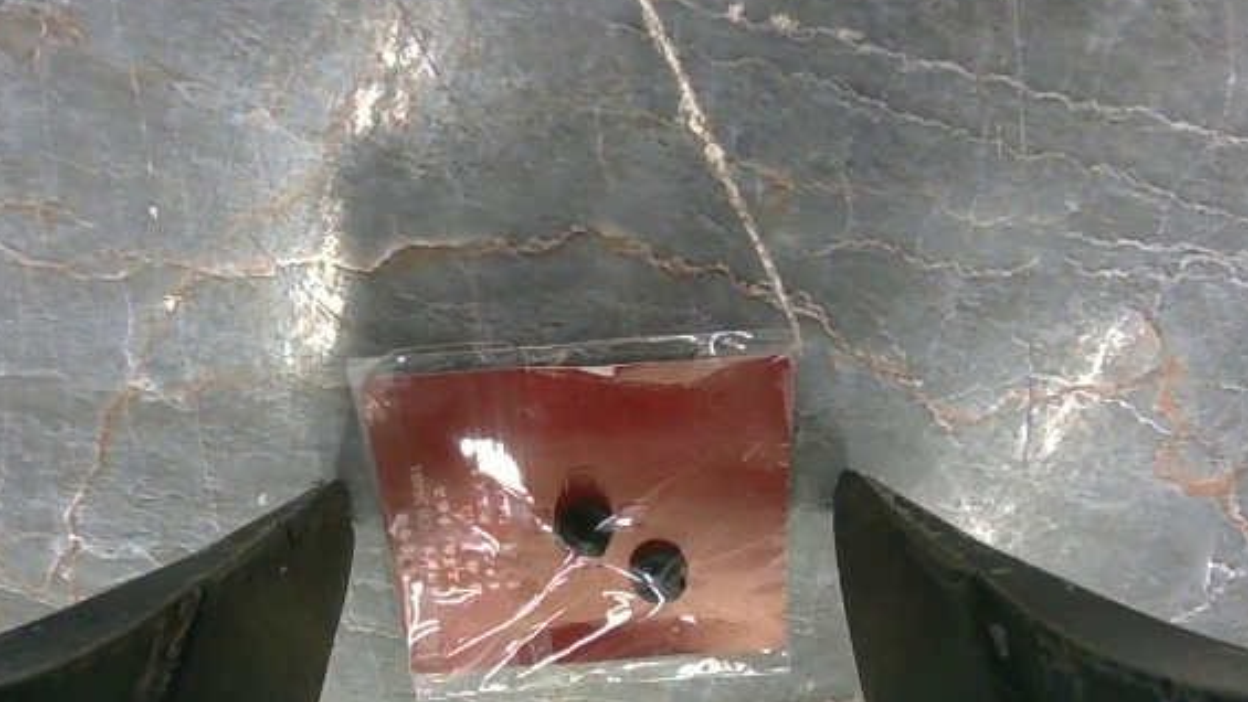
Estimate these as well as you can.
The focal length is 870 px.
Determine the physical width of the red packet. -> 0.070 m
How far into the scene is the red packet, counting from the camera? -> 0.151 m
